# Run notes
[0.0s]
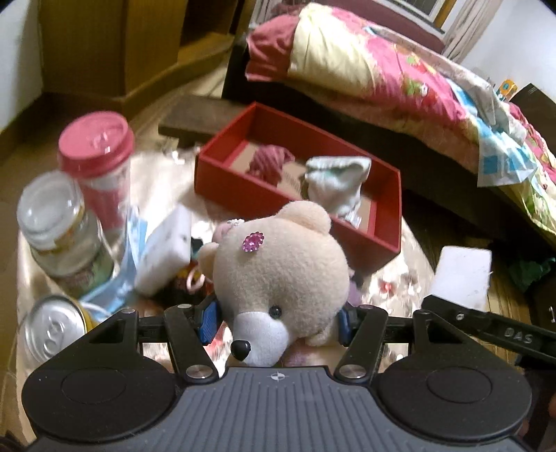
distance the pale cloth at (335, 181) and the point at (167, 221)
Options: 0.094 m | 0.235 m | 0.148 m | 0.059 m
0.235 m
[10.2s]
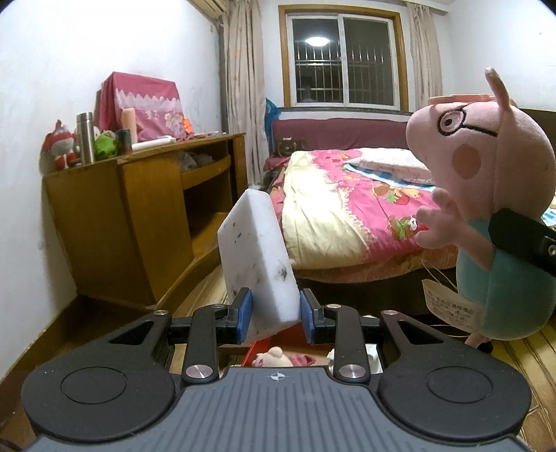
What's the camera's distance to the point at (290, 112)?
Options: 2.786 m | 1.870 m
2.786 m
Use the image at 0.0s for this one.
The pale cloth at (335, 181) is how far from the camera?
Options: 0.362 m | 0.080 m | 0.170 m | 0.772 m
0.362 m
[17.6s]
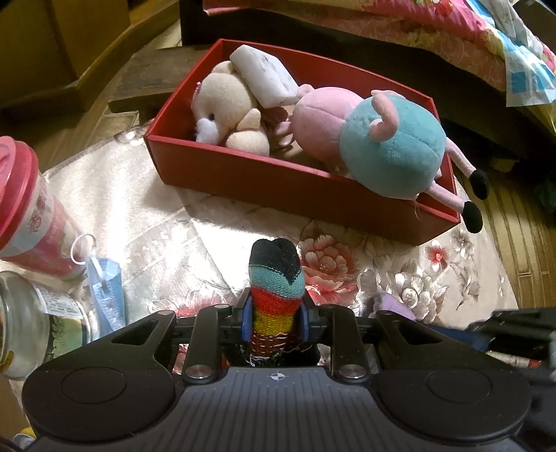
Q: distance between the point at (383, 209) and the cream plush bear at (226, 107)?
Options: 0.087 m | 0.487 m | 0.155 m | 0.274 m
0.155 m
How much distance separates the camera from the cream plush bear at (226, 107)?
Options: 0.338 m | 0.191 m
0.191 m
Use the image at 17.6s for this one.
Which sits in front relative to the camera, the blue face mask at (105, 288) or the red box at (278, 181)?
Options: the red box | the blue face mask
the blue face mask
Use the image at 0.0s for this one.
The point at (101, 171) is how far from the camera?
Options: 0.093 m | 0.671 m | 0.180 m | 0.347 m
0.180 m
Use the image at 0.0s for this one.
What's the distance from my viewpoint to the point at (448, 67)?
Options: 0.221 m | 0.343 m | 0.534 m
0.534 m
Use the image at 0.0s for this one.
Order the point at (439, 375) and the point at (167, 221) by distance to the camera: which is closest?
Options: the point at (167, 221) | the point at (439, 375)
the point at (439, 375)
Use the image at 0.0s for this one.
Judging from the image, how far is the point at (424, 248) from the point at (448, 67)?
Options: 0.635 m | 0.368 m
0.635 m
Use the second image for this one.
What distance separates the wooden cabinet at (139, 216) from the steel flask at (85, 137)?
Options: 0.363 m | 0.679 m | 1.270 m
0.363 m
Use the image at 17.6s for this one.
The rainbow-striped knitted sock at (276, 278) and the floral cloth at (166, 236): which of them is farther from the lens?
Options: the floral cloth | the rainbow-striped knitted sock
the floral cloth
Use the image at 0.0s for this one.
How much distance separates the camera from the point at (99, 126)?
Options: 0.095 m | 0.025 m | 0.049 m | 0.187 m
0.187 m
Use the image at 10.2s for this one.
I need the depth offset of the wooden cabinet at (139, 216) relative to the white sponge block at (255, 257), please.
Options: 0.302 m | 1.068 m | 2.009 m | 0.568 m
0.568 m
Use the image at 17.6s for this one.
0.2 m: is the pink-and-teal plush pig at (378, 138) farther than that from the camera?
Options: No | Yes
No
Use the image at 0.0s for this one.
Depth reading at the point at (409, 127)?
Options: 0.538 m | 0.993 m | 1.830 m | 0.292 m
0.538 m
